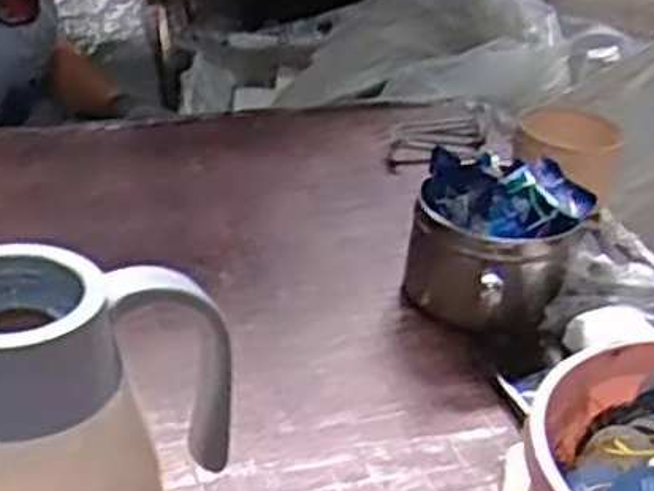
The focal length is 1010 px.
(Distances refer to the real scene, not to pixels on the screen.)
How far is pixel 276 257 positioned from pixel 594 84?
2.201 feet

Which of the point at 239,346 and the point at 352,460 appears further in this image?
the point at 239,346

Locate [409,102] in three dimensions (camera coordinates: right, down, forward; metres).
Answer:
(0.104, -0.182, 1.324)

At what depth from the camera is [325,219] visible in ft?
3.351

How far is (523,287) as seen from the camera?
0.853m

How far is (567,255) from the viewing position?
84.6cm

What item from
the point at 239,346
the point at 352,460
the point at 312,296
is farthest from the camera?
the point at 312,296

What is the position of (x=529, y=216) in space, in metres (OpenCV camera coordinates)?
(0.170, -0.023, 0.866)

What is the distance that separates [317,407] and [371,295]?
0.173m

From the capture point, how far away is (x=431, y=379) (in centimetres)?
81.0

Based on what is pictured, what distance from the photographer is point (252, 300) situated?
83.8 cm

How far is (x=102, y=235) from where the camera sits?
911mm

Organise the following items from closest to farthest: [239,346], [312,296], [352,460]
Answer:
1. [352,460]
2. [239,346]
3. [312,296]

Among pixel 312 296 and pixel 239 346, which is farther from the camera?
pixel 312 296

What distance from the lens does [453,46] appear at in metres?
1.591

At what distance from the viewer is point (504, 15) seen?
151.5 centimetres

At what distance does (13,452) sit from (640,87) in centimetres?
110.6

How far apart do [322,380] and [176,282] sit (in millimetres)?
316

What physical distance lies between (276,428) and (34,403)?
320 mm

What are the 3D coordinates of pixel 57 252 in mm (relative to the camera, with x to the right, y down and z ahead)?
(-123, 3, 456)

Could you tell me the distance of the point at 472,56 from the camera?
4.385 ft

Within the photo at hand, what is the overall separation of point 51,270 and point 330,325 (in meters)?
0.408
